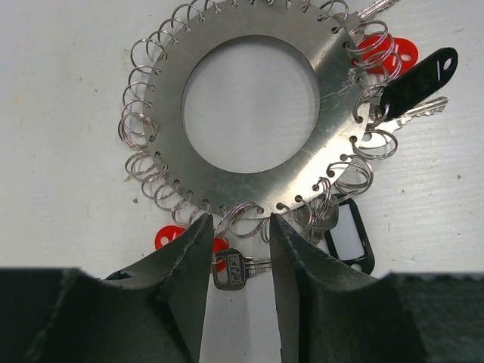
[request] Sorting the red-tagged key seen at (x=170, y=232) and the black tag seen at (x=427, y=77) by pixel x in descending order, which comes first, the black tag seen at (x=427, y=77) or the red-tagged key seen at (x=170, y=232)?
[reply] The black tag
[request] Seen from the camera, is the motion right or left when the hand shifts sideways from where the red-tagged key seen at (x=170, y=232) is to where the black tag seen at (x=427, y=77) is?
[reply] Right
